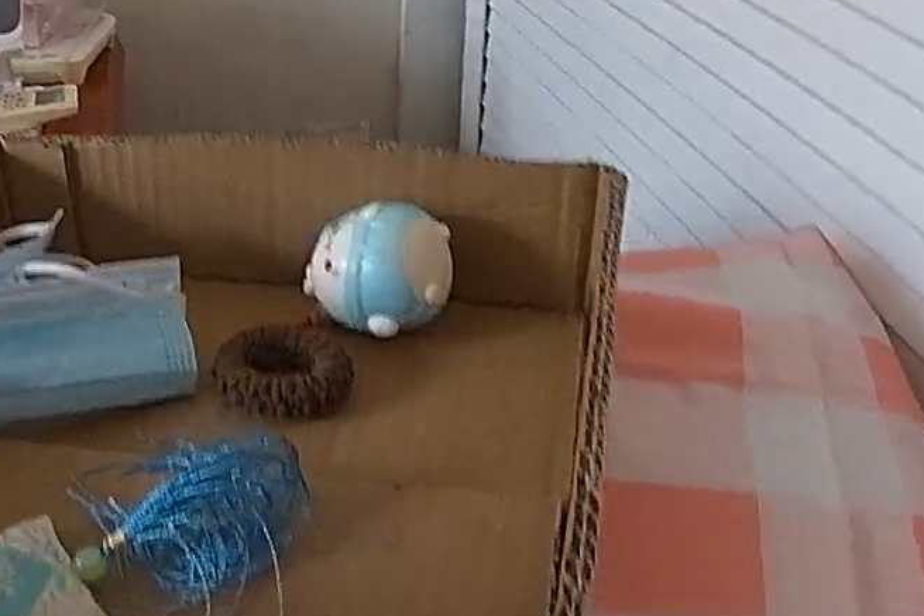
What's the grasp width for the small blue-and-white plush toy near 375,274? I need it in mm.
48 mm.
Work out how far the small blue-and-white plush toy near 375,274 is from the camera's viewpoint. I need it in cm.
34.9 cm.
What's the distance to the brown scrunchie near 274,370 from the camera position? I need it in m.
0.354 m.
